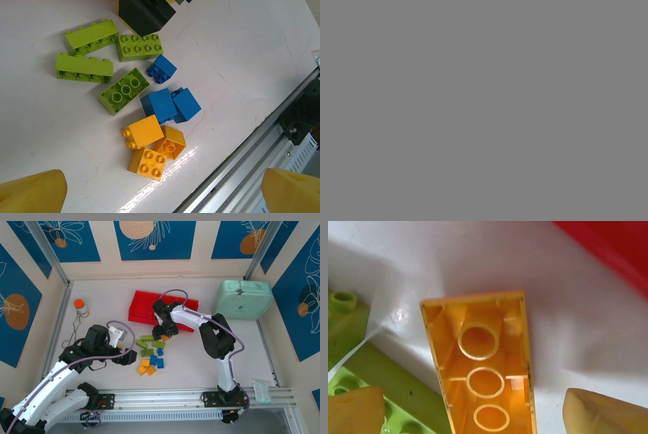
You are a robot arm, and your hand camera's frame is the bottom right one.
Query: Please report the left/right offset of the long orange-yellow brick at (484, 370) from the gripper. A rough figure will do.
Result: Right by 4 mm.
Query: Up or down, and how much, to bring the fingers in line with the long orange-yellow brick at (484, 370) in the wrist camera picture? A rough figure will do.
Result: Up by 12 mm.
